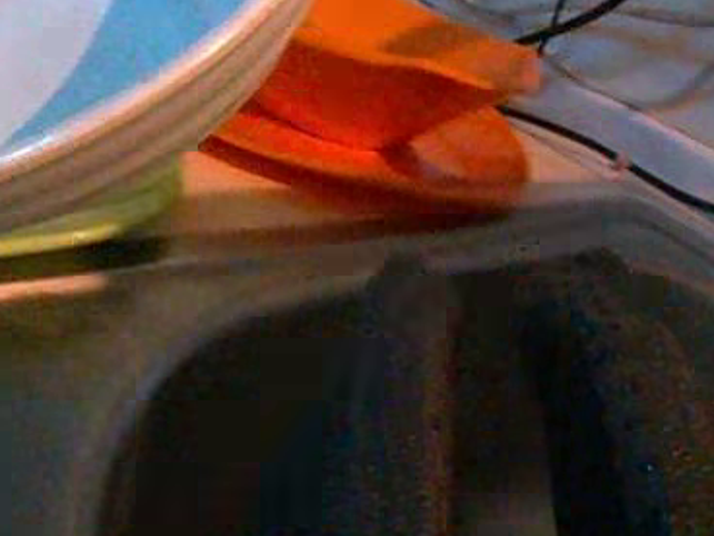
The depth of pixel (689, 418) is 64mm.
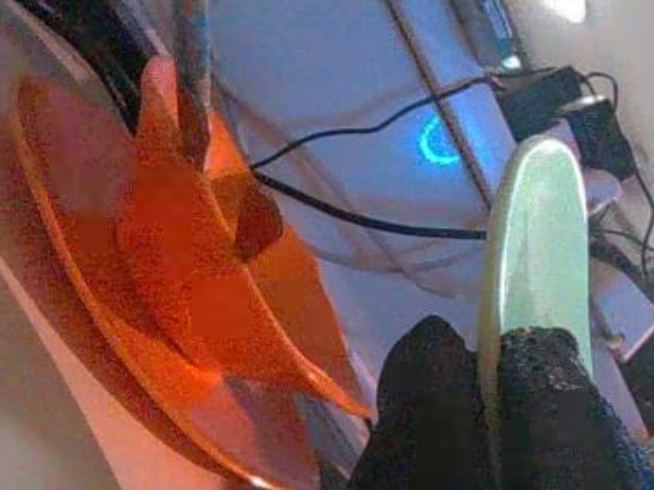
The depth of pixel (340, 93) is 539mm.
